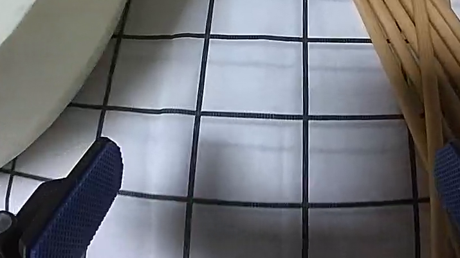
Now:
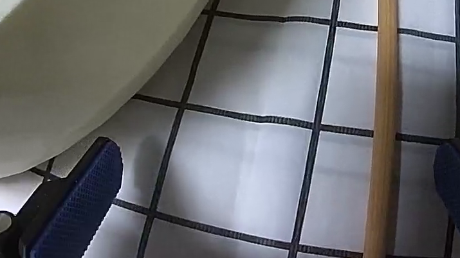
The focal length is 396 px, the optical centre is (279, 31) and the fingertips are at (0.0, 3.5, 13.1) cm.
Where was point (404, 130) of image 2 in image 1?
[266, 111]
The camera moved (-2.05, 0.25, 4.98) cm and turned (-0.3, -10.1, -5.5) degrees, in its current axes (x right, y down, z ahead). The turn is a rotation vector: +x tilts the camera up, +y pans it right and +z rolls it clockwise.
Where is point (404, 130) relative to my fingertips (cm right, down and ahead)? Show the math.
In image 1: (266, 111)
Lens distortion: too large to triangulate
Depth ≈ 12.1 cm
Right of the camera ≈ 4.1 cm
Down from the camera ≈ 3.2 cm
Offset = (right, down, depth) - fingertips = (4.1, 3.2, 12.1) - (0.0, 3.5, 13.1) = (4.1, -0.3, -1.0) cm
Is that point where the fingertips would close? maybe
